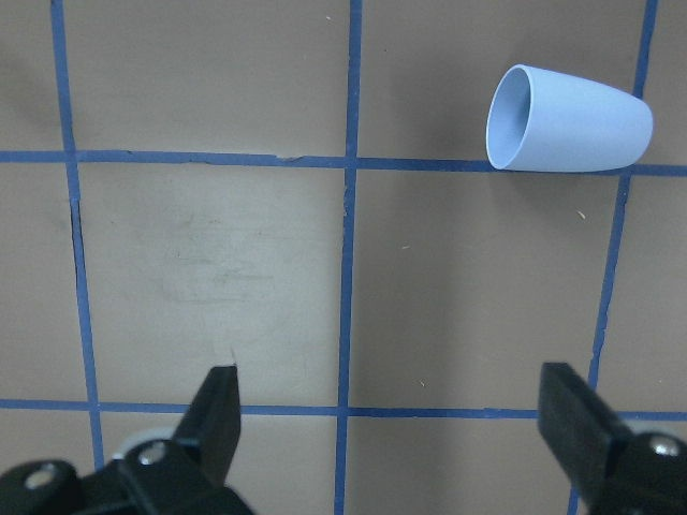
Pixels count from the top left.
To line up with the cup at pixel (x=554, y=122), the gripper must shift right.
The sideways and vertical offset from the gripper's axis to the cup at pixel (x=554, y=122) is 12.4 cm right and 8.9 cm up.
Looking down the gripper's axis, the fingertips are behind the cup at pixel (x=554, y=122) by 21.4 cm.
